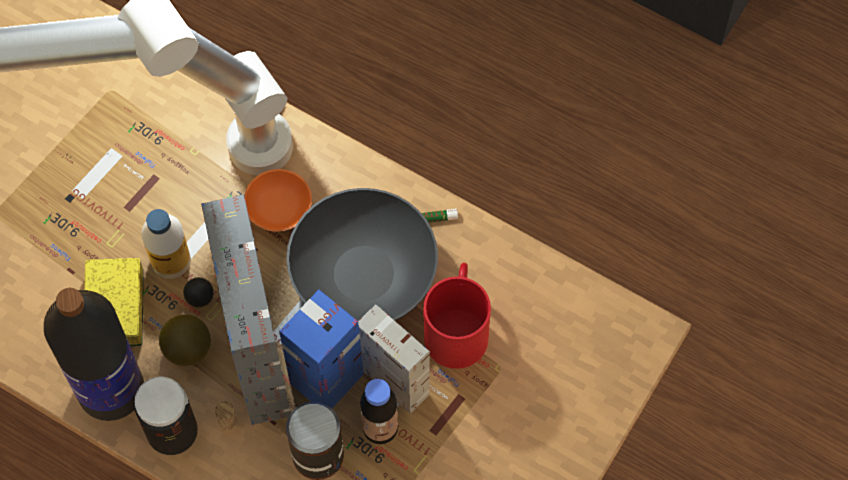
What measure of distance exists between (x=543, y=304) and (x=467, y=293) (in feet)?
0.400

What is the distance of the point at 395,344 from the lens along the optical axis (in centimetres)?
231.2

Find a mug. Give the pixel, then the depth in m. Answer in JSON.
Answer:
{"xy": [457, 321], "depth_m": 2.495}

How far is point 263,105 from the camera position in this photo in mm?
2421

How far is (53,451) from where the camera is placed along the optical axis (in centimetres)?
331.9

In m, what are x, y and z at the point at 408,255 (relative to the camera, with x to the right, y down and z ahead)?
(-0.021, 0.021, 2.523)

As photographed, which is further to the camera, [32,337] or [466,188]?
[466,188]

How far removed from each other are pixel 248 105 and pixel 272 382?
1.176 ft

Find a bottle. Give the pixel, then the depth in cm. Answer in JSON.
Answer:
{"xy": [379, 412], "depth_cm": 232.9}

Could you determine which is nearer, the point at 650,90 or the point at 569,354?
the point at 569,354

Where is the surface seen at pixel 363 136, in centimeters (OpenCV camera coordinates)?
(-11.3, -19.4, 356.3)

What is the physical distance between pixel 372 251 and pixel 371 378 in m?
0.179

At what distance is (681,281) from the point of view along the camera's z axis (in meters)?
3.444

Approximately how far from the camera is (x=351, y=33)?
11.979 ft

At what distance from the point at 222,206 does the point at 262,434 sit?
0.339 meters

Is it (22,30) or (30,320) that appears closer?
(22,30)

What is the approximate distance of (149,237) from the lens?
2.432m

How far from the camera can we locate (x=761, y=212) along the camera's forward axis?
137.71 inches

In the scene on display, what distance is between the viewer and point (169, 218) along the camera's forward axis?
2.414 m
